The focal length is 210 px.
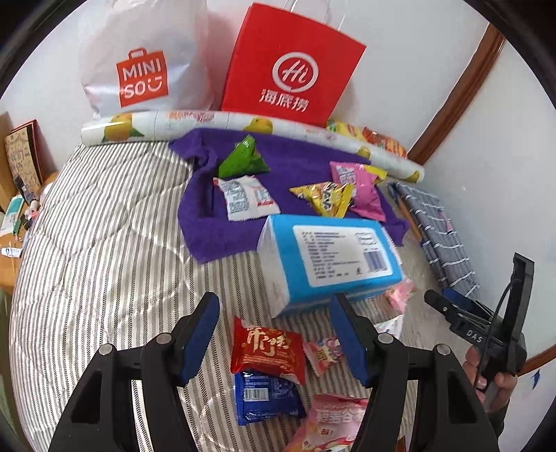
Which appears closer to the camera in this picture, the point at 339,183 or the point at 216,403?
the point at 216,403

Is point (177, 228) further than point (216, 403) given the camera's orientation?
Yes

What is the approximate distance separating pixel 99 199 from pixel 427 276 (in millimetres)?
553

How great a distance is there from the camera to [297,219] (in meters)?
0.210

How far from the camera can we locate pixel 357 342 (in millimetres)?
74

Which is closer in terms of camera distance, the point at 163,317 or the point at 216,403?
the point at 216,403

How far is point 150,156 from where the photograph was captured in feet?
0.921

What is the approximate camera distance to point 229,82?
0.970ft

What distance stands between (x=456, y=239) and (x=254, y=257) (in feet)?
1.800

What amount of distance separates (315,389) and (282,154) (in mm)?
358

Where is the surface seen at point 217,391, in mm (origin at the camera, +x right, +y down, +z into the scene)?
(-50, 131, 148)

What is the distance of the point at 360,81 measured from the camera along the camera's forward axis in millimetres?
408

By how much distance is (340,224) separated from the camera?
0.746 feet

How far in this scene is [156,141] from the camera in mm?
304

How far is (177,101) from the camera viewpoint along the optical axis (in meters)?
0.273

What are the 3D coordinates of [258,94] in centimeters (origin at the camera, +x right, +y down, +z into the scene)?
(-2.9, -27.2, 32.6)

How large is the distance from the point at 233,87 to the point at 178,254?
305 mm
